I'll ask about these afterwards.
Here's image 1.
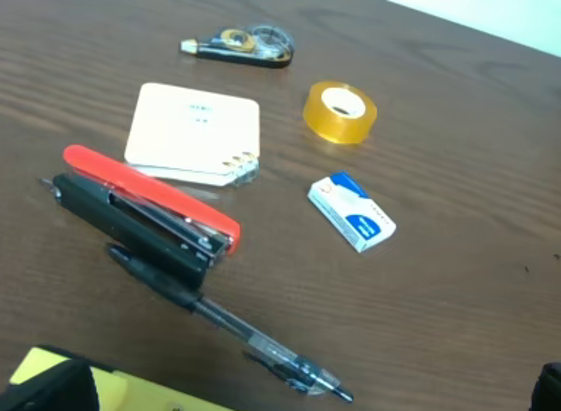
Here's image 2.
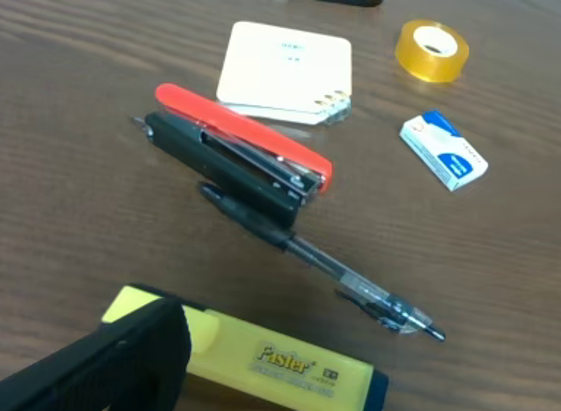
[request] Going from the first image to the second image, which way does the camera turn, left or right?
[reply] Left
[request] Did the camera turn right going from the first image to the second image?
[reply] No
